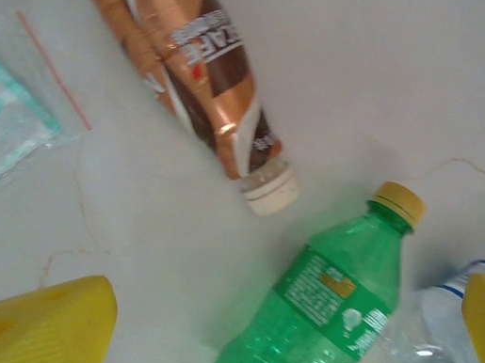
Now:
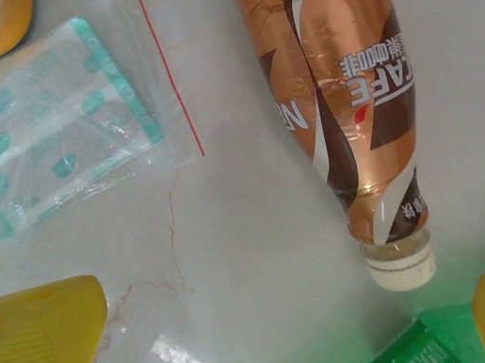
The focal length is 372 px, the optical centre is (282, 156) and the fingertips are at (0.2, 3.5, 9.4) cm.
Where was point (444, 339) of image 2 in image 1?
[323, 252]
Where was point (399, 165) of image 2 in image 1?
[242, 108]
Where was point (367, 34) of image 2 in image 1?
[190, 12]
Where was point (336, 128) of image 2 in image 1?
[183, 86]
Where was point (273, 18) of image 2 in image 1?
[118, 12]
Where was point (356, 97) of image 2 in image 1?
[189, 58]
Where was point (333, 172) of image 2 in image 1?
[196, 125]
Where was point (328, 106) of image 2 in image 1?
[172, 70]
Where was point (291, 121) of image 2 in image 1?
[154, 90]
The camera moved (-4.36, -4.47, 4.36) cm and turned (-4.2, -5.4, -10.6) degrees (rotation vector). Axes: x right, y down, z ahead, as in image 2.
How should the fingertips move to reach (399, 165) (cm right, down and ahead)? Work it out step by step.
In image 1: (242, 108)
Lens distortion: small
With the camera's turn undone = (242, 108) rotated by (4.2, 5.4, 10.6) degrees = (289, 77)
Parallax in x = 289 - 399 = -110 px
Pixels from centre = 289 - 282 = 7 px
Depth = (focal length * move right - pixels from centre * move ahead) / parallax = (372 * (-4.36) - 7 * 4.36) / (-110) = (-1621.92 - 30.52) / (-110) = -1652.44 / (-110) = 15.0 cm
Right of the camera = (x - centre x) * depth / focal length = (399 - 282) * 15.0 / 372 = 4.7 cm
Down from the camera = (y - centre y) * depth / focal length = (165 - 156) * 15.0 / 372 = 0.4 cm
From the fingertips = (right, down, depth) - fingertips = (4.7, 0.4, 15.0) - (0.2, 3.5, 9.4) = (4.5, -3.1, 5.6) cm
Between the fingers? no
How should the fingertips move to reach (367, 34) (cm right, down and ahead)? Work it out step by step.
In image 1: (190, 12)
Lens distortion: small
With the camera's turn undone = (190, 12) rotated by (4.2, 5.4, 10.6) degrees = (255, -29)
Parallax in x = 255 - 367 = -112 px
Pixels from centre = 255 - 282 = -27 px
Depth = (focal length * move right - pixels from centre * move ahead) / parallax = (372 * (-4.36) - (-27) * 4.36) / (-112) = (-1621.92 - (-117.72)) / (-112) = -1504.2 / (-112) = 13.4 cm
Right of the camera = (x - centre x) * depth / focal length = (367 - 282) * 13.4 / 372 = 3.1 cm
Down from the camera = (y - centre y) * depth / focal length = (34 - 156) * 13.4 / 372 = -4.4 cm
From the fingertips = (right, down, depth) - fingertips = (3.1, -4.4, 13.4) - (0.2, 3.5, 9.4) = (2.9, -7.9, 4.0) cm
Between the fingers? no
